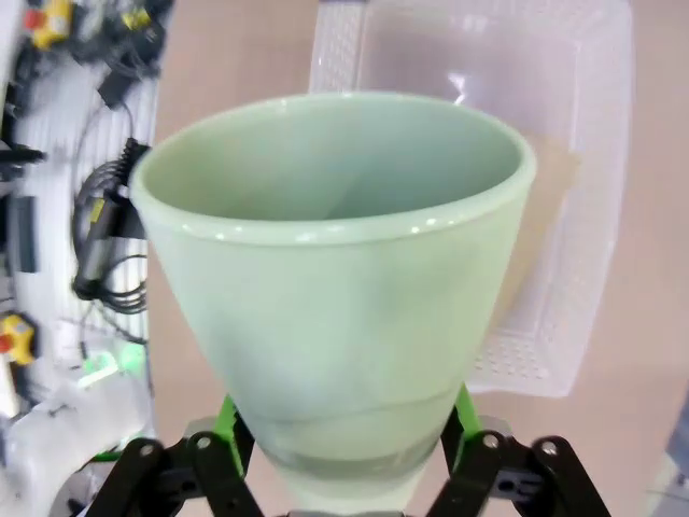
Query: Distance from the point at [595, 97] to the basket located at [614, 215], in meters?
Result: That's roughly 0.128 m.
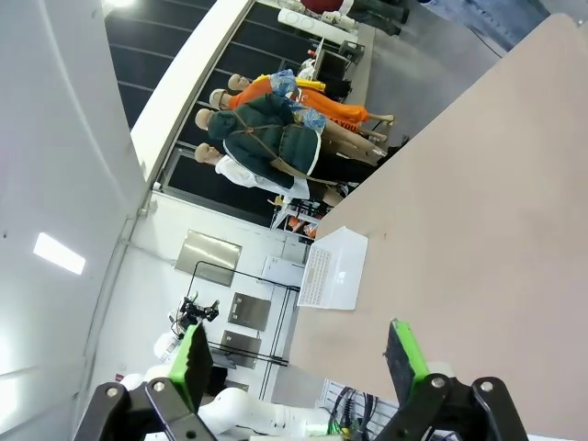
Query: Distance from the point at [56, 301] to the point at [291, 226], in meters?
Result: That's roughly 2.490 m.
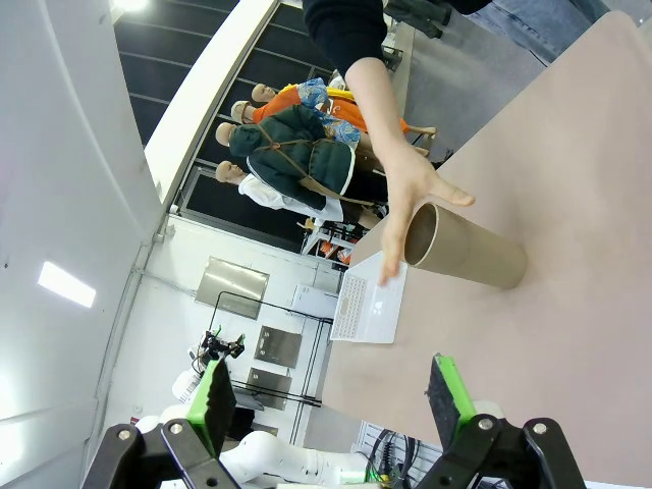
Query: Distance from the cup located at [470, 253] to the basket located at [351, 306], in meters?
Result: That's roughly 0.655 m.
